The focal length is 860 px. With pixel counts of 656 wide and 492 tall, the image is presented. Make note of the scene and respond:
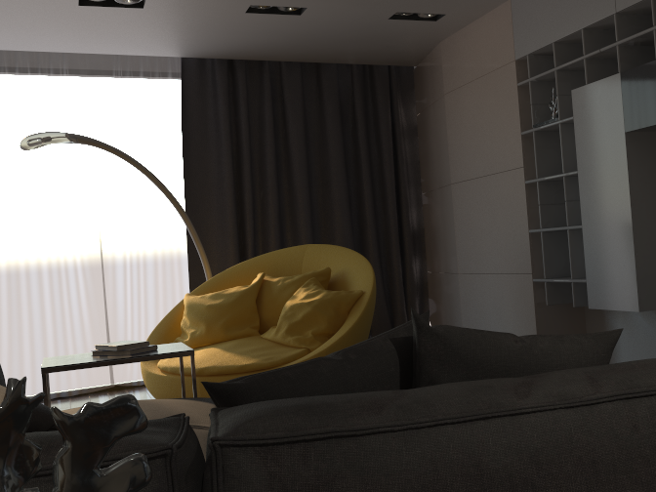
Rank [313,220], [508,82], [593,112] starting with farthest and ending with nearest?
1. [313,220]
2. [508,82]
3. [593,112]

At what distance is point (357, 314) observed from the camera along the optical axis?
489cm

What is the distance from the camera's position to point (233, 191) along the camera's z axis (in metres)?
6.96

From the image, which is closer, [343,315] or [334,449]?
[334,449]

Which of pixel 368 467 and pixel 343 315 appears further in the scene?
pixel 343 315

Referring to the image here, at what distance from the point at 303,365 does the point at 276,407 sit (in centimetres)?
27

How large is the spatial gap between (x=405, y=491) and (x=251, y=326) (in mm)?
4064

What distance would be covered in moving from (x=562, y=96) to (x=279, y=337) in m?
2.19

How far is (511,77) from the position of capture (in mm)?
5534

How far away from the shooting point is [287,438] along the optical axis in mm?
1329

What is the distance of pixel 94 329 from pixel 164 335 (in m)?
1.57

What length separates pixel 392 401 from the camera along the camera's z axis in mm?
1432

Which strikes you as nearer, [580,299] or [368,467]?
[368,467]

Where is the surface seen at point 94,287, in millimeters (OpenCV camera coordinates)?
(-1762, 316, 6973)

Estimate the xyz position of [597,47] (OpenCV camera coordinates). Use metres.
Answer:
(1.53, -1.13, 4.71)

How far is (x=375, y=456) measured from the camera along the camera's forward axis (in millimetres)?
1335

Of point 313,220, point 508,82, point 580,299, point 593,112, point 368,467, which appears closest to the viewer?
point 368,467

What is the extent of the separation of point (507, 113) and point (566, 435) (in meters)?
4.50

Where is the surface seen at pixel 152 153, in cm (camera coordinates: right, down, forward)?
(-136, -73, 712)

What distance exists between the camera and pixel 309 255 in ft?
18.8

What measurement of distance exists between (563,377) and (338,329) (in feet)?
11.7

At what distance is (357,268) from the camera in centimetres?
534

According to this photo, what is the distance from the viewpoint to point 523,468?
4.41 feet
